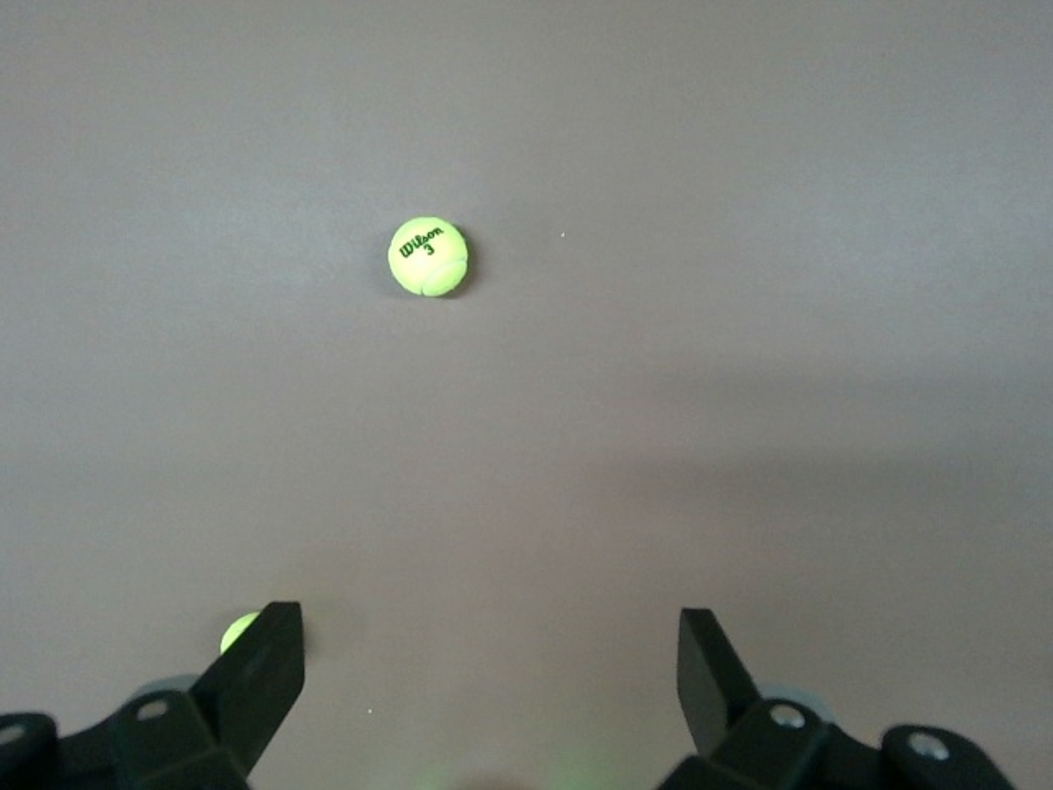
how wide the ball at (430, 250) is? Reply in plain English. The real width of the ball at (430, 250) is roughly 66 mm.
